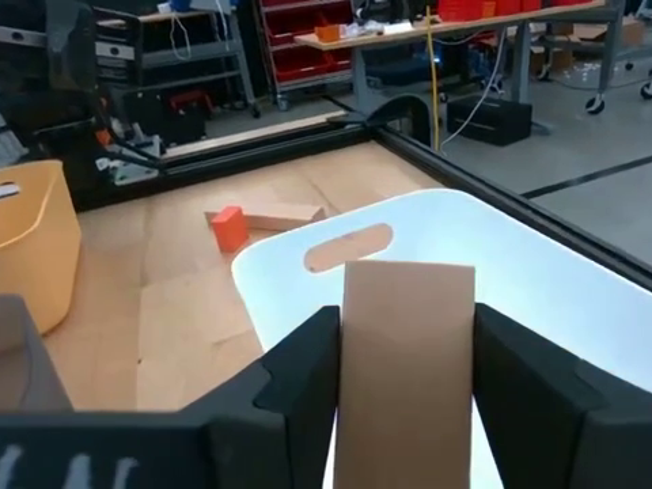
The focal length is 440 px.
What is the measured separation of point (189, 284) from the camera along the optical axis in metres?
0.351

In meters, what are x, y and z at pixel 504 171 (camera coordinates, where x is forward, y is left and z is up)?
(2.361, -0.987, 0.400)

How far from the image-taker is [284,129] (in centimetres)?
65.5

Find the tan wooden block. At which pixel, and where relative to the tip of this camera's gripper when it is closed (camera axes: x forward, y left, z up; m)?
(405, 367), offset (-0.015, 0.001, -0.007)

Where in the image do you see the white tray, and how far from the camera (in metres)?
(572, 292), 0.184 metres

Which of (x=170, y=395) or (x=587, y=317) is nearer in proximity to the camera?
(x=587, y=317)

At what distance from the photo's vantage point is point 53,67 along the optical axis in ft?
0.994

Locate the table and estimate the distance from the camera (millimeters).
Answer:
(165, 292), 347 millimeters

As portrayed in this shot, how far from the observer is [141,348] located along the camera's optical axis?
29.4 cm

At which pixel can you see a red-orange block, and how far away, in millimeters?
[228, 228], 380 millimeters

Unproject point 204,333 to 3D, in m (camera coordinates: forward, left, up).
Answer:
(0.296, 0.080, -0.059)

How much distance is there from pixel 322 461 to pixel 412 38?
239.9 cm

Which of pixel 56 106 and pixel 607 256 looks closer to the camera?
pixel 607 256

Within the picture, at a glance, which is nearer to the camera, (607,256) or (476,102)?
(607,256)

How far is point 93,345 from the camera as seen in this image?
30.4 centimetres

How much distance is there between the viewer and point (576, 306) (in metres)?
0.184

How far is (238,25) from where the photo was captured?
3760mm

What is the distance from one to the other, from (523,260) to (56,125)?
1.617 ft

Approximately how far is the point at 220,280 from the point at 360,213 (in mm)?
153

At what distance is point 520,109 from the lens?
265.0 cm

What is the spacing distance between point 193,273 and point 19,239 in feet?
0.391
